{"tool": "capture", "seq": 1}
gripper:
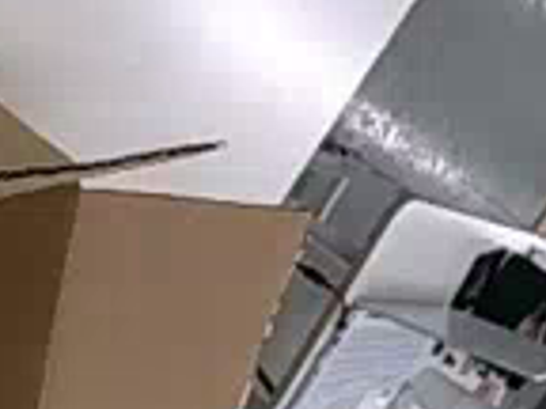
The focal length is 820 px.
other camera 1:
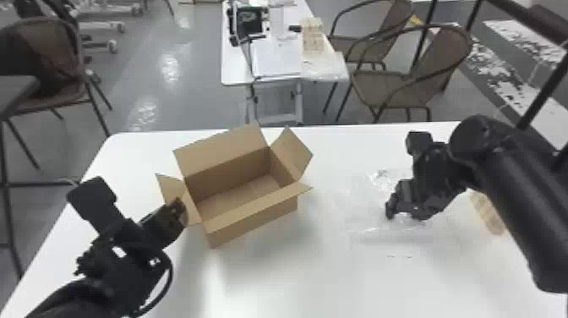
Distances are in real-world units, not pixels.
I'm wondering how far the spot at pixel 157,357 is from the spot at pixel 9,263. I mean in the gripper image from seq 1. 0.062m
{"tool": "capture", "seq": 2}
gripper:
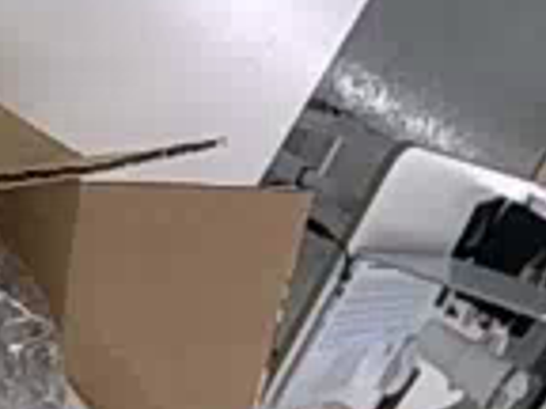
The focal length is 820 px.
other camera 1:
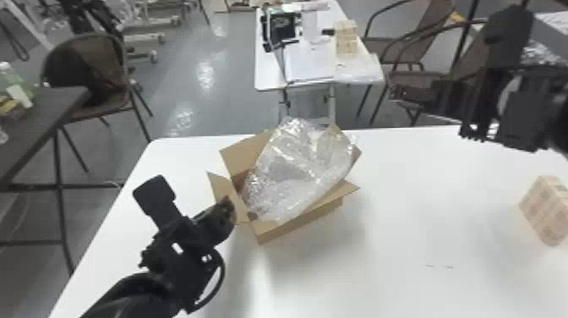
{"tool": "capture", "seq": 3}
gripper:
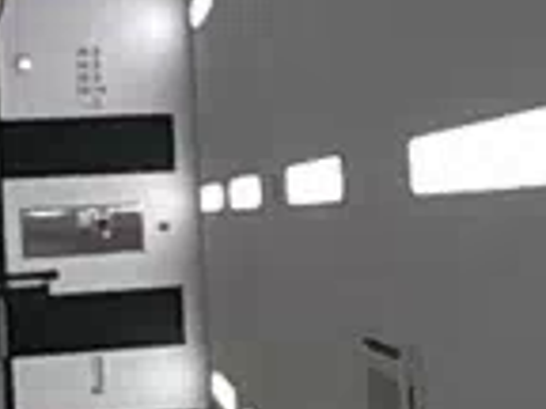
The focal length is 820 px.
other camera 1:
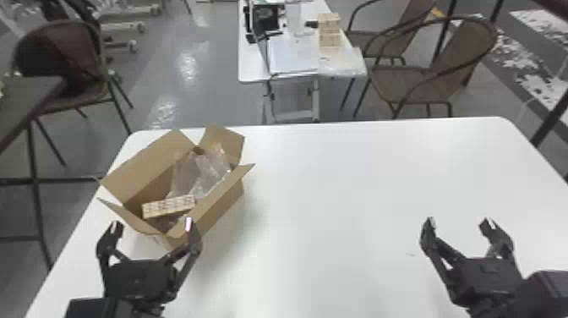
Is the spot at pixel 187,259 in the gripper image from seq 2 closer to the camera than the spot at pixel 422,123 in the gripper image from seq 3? Yep
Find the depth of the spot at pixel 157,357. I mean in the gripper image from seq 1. 0.292m
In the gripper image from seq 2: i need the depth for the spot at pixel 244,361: 0.311m
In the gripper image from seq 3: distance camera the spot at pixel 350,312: 5.105m
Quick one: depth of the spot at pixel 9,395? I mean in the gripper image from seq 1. 0.288m
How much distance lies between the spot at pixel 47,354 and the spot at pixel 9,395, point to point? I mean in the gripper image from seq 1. 0.034m
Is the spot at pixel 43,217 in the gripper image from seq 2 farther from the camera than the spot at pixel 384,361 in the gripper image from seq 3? Nope
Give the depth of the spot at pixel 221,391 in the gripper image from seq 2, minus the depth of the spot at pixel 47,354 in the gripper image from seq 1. 0.044m
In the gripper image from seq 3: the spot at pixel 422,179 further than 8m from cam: Nope
